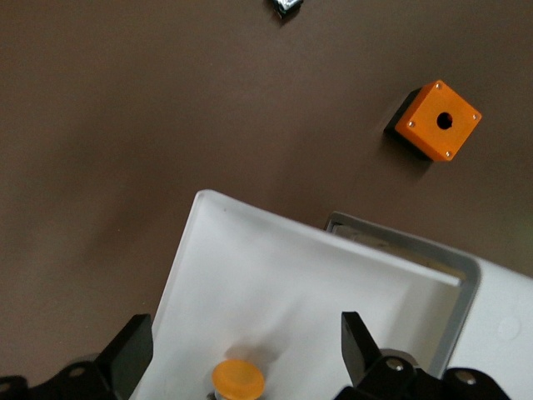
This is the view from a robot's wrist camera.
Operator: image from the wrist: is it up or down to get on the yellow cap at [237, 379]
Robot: Down.
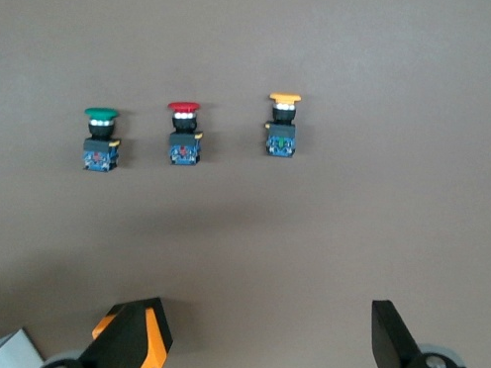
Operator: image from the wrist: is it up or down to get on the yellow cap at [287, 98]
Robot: Up.
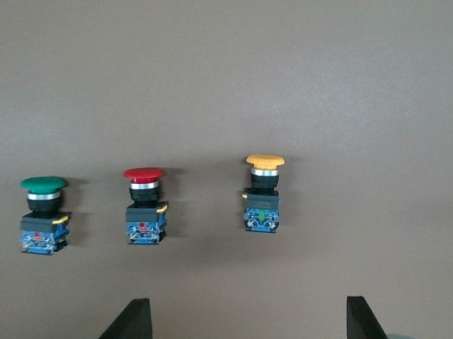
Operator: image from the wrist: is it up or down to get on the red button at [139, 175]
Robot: Up.
